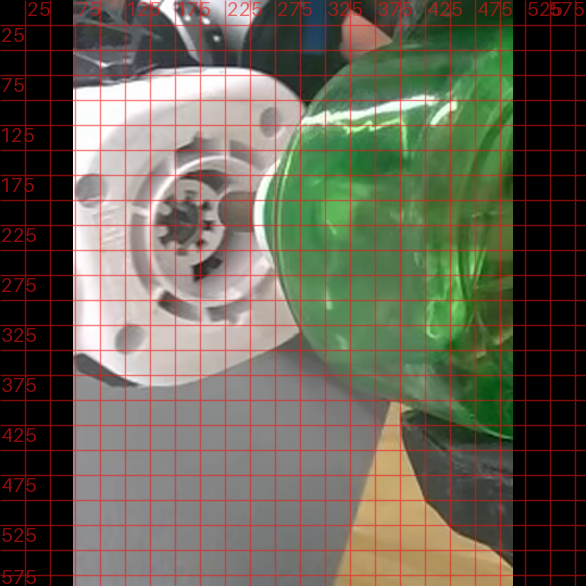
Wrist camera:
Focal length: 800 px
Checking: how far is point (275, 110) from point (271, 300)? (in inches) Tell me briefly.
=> Looks like 1.3 in.
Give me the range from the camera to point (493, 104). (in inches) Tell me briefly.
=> 2.9 in from the camera.
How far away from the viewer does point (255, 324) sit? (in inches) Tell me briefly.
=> Roughly 5.7 in.
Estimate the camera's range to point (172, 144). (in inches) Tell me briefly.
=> About 5.2 in from the camera.
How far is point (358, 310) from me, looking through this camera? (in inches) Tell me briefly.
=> Its depth is about 3.4 in.
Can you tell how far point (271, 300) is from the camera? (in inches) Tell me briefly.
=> It's about 5.7 in away.
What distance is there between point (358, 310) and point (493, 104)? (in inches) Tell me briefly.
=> I get 1.0 in.
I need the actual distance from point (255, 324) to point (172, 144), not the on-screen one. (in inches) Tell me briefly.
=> Just about 1.4 in.
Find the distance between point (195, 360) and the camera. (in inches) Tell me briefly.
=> Around 5.5 in.
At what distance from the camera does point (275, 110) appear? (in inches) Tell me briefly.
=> It's about 5.5 in away.
